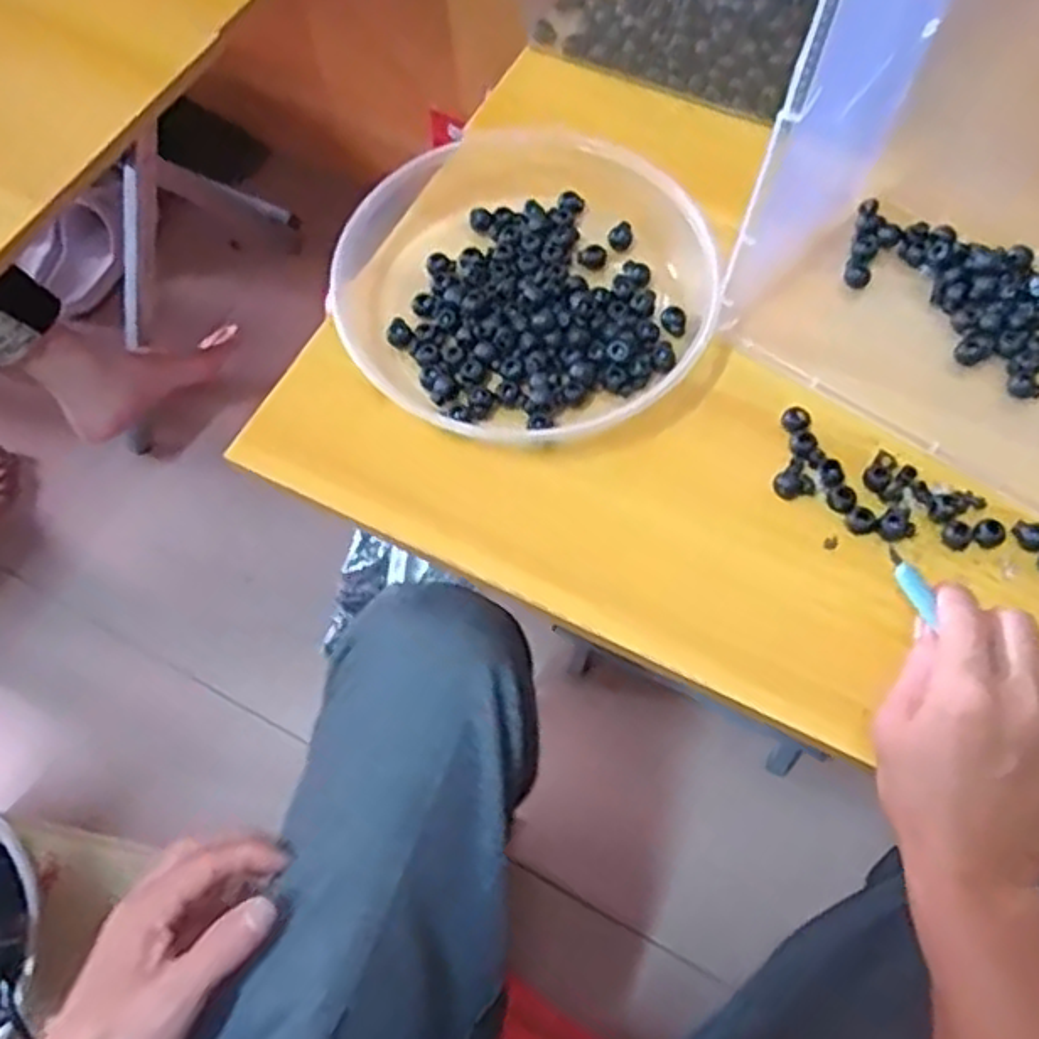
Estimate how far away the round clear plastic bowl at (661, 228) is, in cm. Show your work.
Opposite edges: (327, 285), (719, 285)
Actual size ≈ 23.9 cm
Size in pixels = 719 − 327 = 392 px
Focal length ≈ 940 px
Depth = focal length × actual size ÷ size in pixels = 940 × 23.9 ÷ 392 = 57.3 cm
